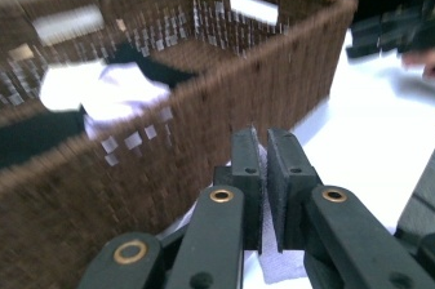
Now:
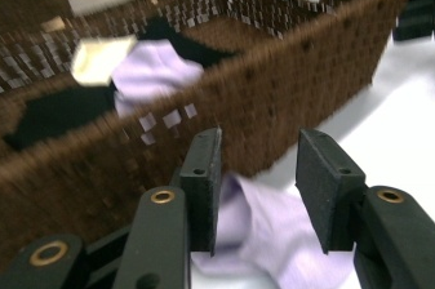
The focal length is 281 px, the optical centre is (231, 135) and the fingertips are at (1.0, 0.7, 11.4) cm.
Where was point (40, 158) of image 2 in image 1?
[7, 184]
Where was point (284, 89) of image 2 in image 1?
[241, 107]
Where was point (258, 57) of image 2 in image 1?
[211, 80]
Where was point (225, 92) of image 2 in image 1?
[182, 113]
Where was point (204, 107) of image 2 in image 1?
[164, 128]
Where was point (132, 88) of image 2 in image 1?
[101, 111]
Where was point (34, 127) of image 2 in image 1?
[1, 154]
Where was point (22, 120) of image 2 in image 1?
out of view
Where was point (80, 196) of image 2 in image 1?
[47, 217]
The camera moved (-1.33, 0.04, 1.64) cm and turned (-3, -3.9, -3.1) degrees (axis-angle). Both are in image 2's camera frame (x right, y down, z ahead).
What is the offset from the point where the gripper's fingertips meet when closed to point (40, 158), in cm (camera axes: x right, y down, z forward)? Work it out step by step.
Same point in image 1: (7, 184)
Lens distortion: small
With the camera's turn undone = (7, 184) rotated by (3, 3.9, 3.1) degrees = (36, 156)
Shift in x = 36 − 40 = -4 px, too small to triangulate
Estimated depth ≈ 10.3 cm
Right of the camera = (x − centre x) × depth ÷ focal length = (40 − 231) × 10.3 ÷ 281 = -7.0 cm
Down from the camera = (y − centre y) × depth ÷ focal length = (158 − 135) × 10.3 ÷ 281 = 0.8 cm
Offset = (right, down, depth) − fingertips = (-7.0, 0.8, 10.3) − (1.0, 0.7, 11.4) = (-8.0, 0.1, -1.1) cm
Between the fingers? no
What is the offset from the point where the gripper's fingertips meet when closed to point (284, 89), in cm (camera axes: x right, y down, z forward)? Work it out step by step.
Same point in image 1: (241, 107)
Lens distortion: small
With the camera's turn undone = (241, 107) rotated by (3, 3.9, 3.1) degrees = (262, 93)
Shift in x = 262 − 284 = -22 px
Pixels from centre = 262 − 231 = 31 px
Depth = (focal length × move right − pixels from centre × move ahead) ÷ shift = (281 × (-1.33) − 31 × 1.64) ÷ (-22) = (-373.73 − 50.84) ÷ (-22) = -424.57 ÷ (-22) = 19.3 cm
Right of the camera = (x − centre x) × depth ÷ focal length = (284 − 231) × 19.3 ÷ 281 = 3.6 cm
Down from the camera = (y − centre y) × depth ÷ focal length = (89 − 135) × 19.3 ÷ 281 = -3.2 cm
Offset = (right, down, depth) − fingertips = (3.6, -3.2, 19.3) − (1.0, 0.7, 11.4) = (2.6, -3.9, 7.9) cm
Between the fingers? no
